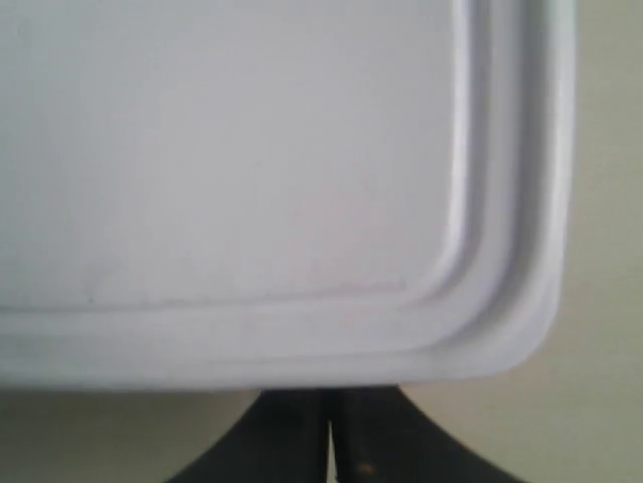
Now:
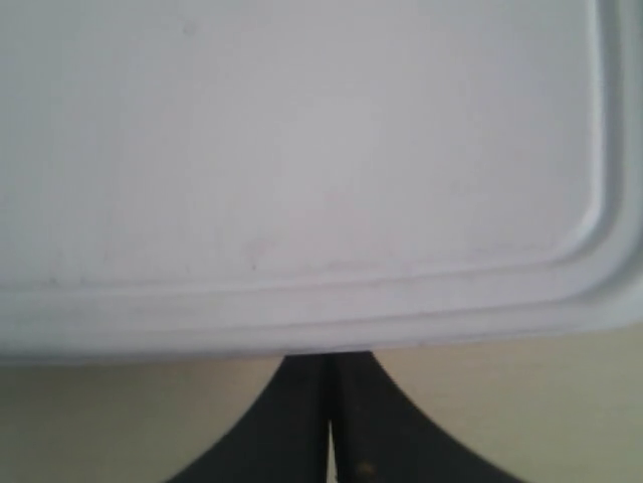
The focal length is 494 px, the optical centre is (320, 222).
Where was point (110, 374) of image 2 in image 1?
out of view
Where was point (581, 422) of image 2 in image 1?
out of view
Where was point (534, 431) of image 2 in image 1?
out of view
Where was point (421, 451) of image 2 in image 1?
on the gripper
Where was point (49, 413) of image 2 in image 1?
out of view
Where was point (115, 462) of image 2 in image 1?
out of view
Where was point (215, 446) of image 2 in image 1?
on the gripper
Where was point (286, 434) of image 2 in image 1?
on the gripper
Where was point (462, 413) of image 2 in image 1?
out of view
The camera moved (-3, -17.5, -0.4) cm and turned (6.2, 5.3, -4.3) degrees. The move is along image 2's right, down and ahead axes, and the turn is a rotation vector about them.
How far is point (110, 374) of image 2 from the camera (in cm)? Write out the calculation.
In image 1: out of view, so can't triangulate
Depth by eye ≈ 17.1 cm
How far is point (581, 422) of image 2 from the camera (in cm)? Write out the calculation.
In image 1: out of view, so can't triangulate
Depth by eye ≈ 15.1 cm
